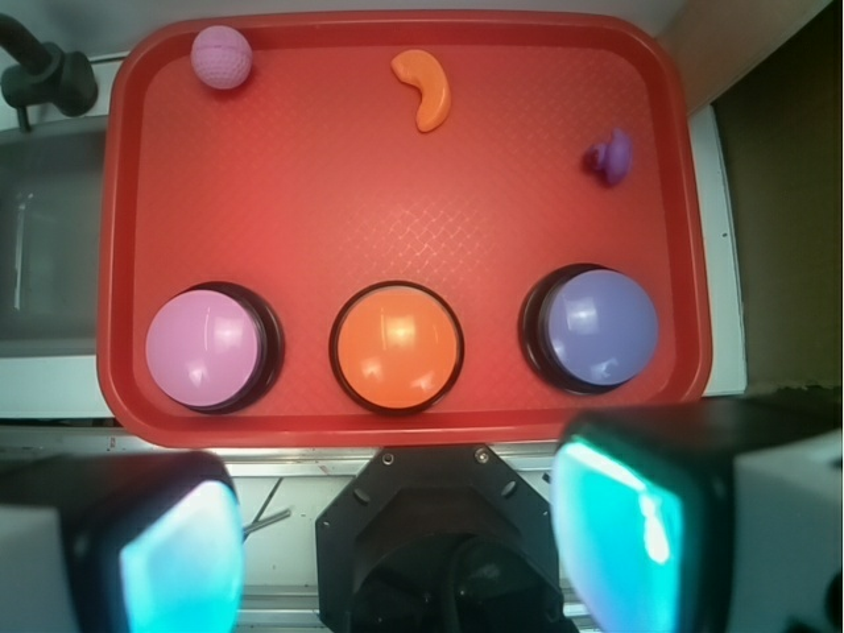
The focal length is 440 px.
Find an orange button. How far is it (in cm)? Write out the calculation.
Position in the image: (397, 346)
Opposite edges: (396, 281), (396, 413)
Span in pixels = 413 − 281 = 132 px
Real span ≈ 8.1 cm
Depth = focal length × real span ÷ span in pixels = 440 × 8.1 ÷ 132 = 27.0 cm
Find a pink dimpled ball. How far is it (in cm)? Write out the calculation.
Position in the image: (222, 56)
Opposite edges: (221, 25), (221, 90)
Span in pixels = 90 − 25 = 65 px
Real span ≈ 4.5 cm
Depth = focal length × real span ÷ span in pixels = 440 × 4.5 ÷ 65 = 30.5 cm
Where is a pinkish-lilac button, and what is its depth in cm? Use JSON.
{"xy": [205, 348], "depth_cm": 25.5}
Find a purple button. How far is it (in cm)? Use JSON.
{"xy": [600, 326], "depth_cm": 26.2}
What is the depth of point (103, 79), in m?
0.32
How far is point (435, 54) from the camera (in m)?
0.32
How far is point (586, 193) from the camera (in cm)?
30.9
